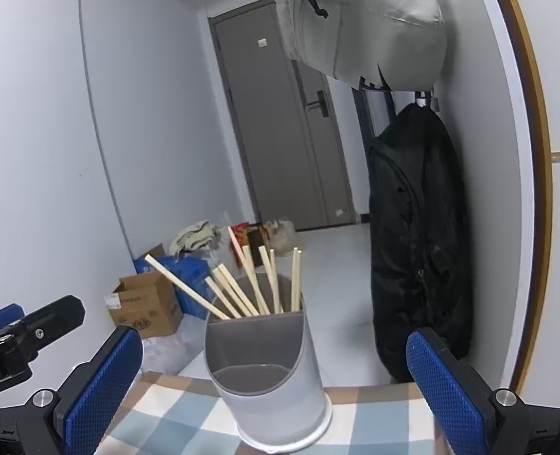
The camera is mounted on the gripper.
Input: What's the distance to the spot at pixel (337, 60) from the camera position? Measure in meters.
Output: around 0.374 meters
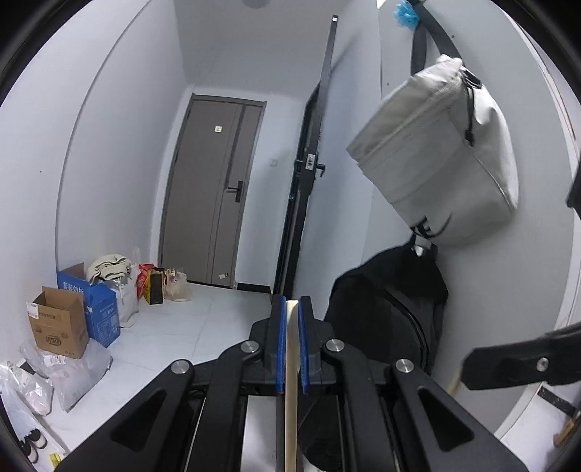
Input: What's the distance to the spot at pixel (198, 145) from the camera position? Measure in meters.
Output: around 2.025 meters
